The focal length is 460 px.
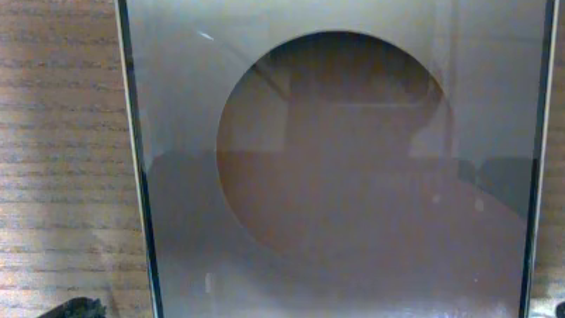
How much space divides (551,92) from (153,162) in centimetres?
8.0

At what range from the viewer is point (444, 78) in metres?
0.082

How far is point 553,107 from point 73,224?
0.103 metres

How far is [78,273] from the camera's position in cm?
10.6

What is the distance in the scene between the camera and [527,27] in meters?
0.077

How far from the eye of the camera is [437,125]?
84 mm

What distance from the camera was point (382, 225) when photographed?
9.0 centimetres

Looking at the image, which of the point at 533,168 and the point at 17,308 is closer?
the point at 533,168

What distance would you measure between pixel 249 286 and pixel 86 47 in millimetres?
57

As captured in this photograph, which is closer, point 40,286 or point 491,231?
point 491,231

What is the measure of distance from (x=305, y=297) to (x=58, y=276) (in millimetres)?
55

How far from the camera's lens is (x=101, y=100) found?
96 mm

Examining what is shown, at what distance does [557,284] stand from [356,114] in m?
0.061

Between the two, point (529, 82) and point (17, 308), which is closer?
point (529, 82)

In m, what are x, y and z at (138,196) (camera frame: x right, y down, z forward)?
(-0.029, 0.008, 0.099)

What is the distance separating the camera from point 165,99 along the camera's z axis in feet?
0.289

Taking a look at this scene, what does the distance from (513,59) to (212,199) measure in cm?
6.3

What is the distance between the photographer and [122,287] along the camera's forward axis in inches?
4.15

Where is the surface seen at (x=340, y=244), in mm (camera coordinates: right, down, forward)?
(12, 17, 92)

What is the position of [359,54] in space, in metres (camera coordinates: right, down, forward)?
(0.014, -0.019, 0.083)

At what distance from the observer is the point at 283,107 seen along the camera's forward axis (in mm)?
87
